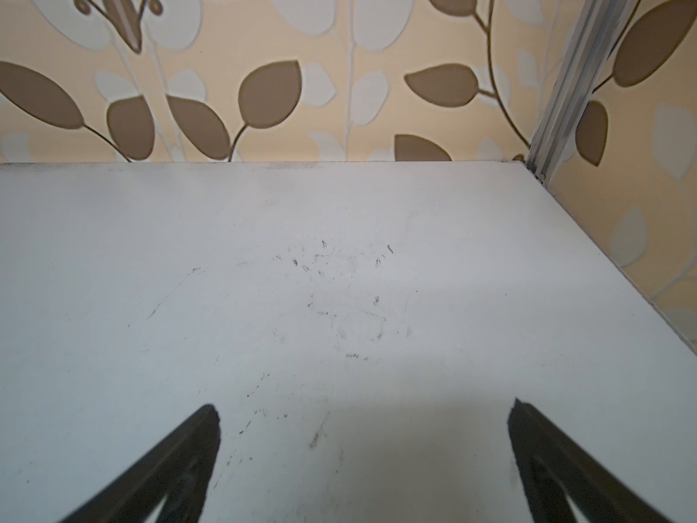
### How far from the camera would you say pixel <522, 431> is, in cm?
about 8.7 cm

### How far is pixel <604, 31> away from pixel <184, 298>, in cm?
about 55.7 cm

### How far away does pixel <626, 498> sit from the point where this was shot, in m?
about 0.059 m

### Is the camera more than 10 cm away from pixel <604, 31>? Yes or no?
yes

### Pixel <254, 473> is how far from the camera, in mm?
about 173 mm

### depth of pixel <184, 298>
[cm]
about 26.8 cm

